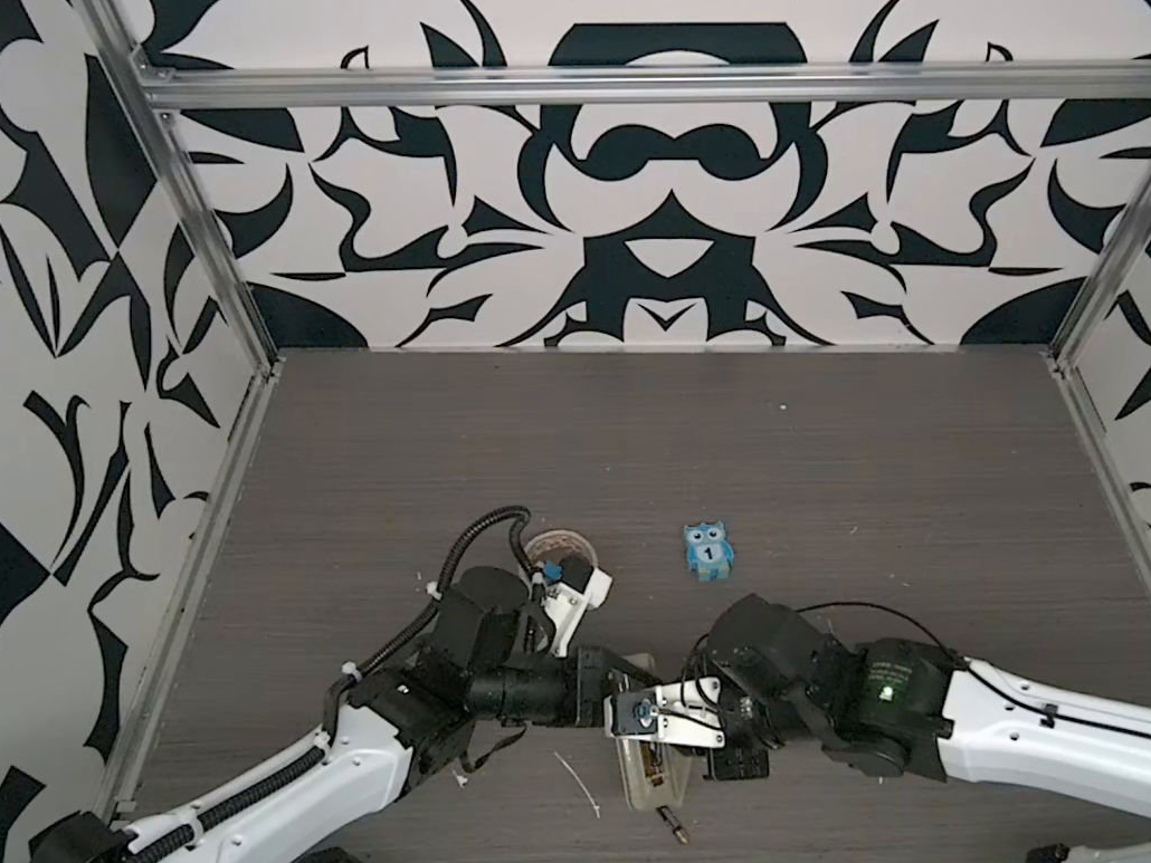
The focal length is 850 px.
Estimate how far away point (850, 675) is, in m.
0.596
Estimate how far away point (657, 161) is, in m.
1.054
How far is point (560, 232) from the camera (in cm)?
112.5
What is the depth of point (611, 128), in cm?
100.8
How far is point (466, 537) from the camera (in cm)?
64.0
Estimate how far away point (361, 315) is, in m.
1.223
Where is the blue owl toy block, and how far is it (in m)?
(707, 547), 1.004 m
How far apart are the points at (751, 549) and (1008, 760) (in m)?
0.521
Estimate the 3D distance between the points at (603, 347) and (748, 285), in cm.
23.3
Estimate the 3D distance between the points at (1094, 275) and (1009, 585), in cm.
46.5
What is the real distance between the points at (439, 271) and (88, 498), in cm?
50.4
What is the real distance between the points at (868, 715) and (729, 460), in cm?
59.2
